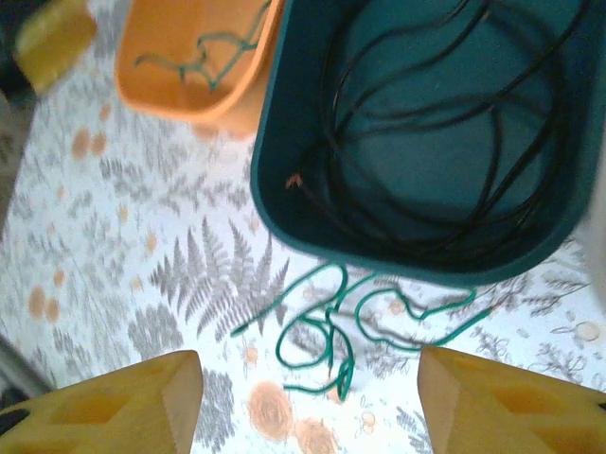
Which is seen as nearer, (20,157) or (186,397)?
(186,397)

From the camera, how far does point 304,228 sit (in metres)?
0.223

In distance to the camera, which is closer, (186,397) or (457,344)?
(186,397)

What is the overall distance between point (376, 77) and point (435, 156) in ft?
0.239

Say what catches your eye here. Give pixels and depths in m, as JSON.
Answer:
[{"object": "teal bin", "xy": [284, 124], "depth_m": 0.233}]

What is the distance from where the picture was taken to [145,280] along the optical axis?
352 millimetres

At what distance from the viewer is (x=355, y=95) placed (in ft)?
0.852

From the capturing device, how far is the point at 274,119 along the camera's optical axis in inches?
8.82

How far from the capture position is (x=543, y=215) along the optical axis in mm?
182

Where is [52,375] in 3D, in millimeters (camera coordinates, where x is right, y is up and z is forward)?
(-286, -167, 412)

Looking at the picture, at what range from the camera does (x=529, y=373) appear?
0.240ft

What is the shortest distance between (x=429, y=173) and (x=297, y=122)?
9.0 cm

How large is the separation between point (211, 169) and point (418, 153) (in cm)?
18.1

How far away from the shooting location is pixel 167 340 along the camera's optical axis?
1.075 feet

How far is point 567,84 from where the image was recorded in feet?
0.628

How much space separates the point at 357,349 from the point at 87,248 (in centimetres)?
33.0

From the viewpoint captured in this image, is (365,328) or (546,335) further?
(365,328)

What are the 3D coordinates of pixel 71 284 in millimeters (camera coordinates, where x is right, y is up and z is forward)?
(-266, -65, 416)
